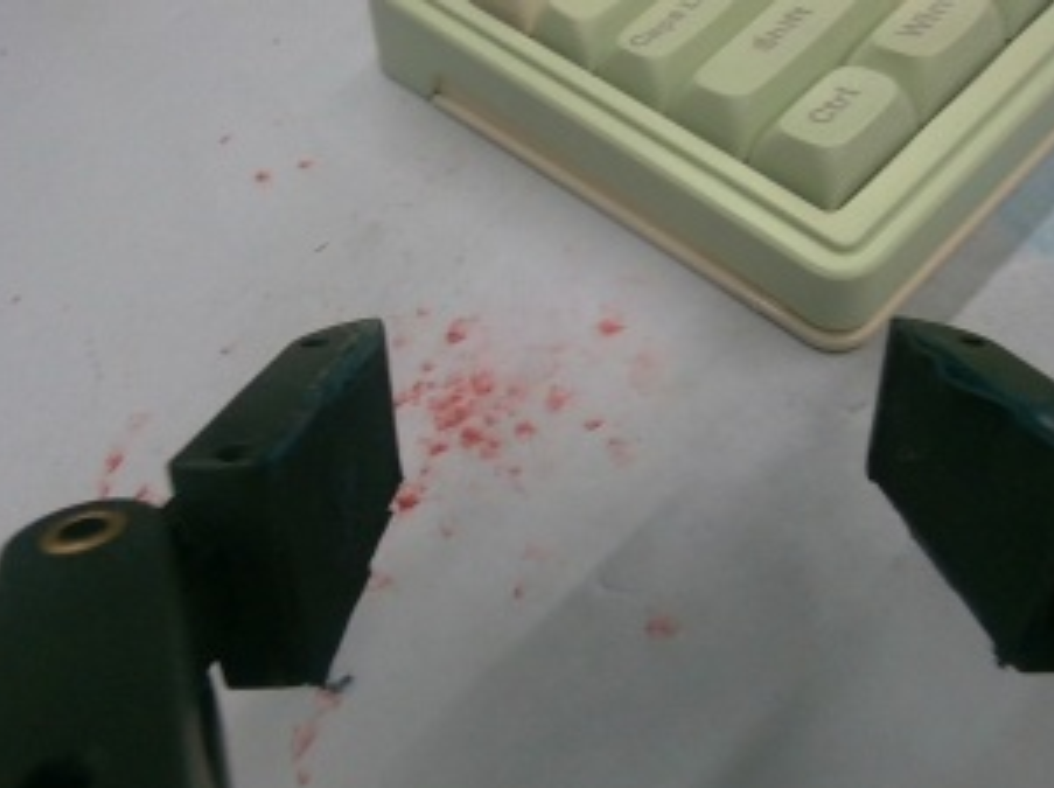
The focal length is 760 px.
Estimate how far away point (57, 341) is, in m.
0.18
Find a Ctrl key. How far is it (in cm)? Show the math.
Position in the image: (849, 124)
Opposite edges: (788, 185), (892, 81)
Size in the image = √((892 − 788)² + (185 − 81)²) = 147 px
Real size ≈ 2.2 cm
Distance = focal length × real size / size in the image = 760 × 2.2 / 147 = 11.4 cm
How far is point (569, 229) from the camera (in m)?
0.16
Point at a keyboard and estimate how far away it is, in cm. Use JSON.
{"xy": [803, 134], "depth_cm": 11.9}
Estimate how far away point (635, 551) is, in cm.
12.5
